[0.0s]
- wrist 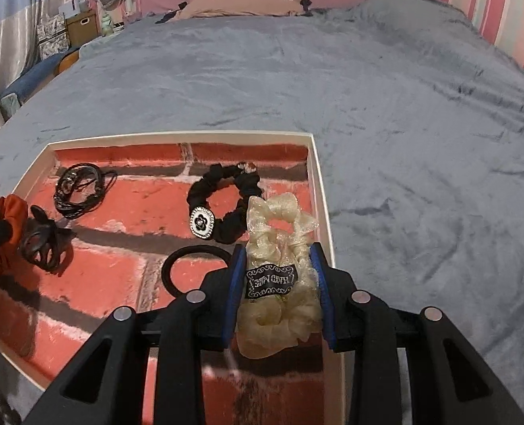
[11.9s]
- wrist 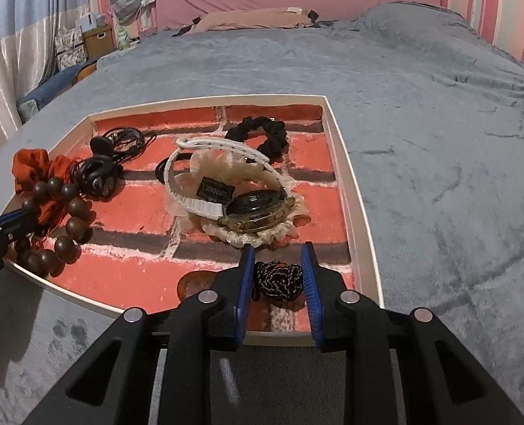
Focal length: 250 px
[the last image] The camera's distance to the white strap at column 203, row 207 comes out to 15.1 cm.
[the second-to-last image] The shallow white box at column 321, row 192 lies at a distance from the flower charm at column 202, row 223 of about 8.9 cm.
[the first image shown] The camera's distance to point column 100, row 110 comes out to 32.1 cm.
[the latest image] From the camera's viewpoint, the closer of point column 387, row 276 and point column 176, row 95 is point column 387, row 276.
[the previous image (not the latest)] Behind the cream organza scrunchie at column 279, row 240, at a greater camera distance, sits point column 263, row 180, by 10.1 cm.
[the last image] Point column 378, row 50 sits 60.1 cm from the camera.
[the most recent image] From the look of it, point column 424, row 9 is 77.5 cm from the camera.
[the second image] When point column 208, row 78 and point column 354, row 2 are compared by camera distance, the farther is point column 354, row 2.
